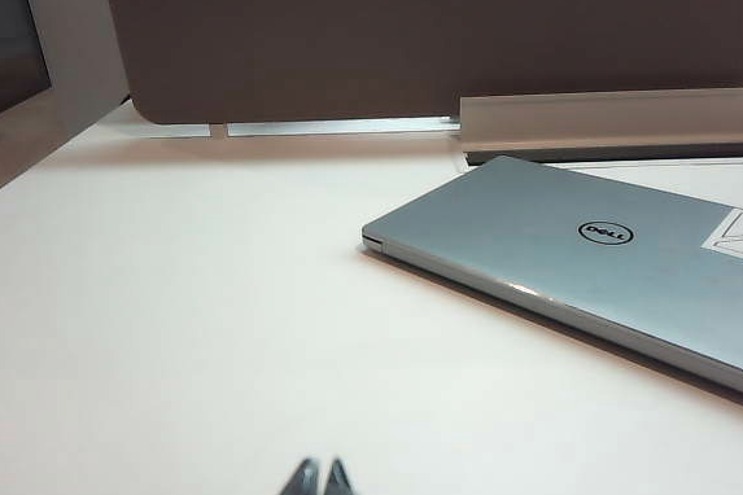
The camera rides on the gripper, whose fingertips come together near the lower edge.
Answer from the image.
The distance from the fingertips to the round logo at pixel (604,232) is 421 mm.
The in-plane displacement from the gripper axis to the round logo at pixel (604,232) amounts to 185 mm to the right and 138 mm down.
